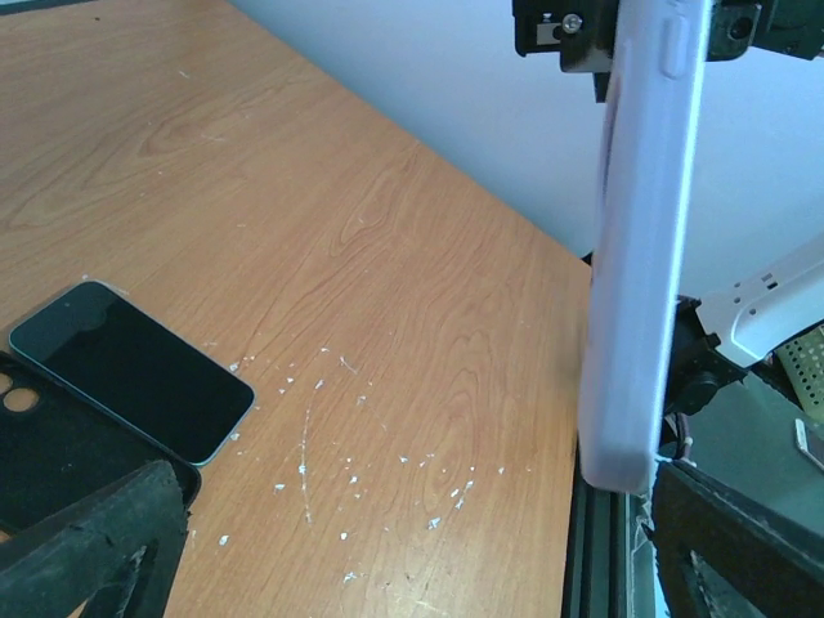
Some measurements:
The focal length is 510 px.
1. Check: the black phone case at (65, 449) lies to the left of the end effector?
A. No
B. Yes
B
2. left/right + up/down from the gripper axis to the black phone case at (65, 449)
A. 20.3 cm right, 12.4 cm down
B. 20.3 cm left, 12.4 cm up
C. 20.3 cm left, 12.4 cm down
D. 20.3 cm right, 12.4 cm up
C
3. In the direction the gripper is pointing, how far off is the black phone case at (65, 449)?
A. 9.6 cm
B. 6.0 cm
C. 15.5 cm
C
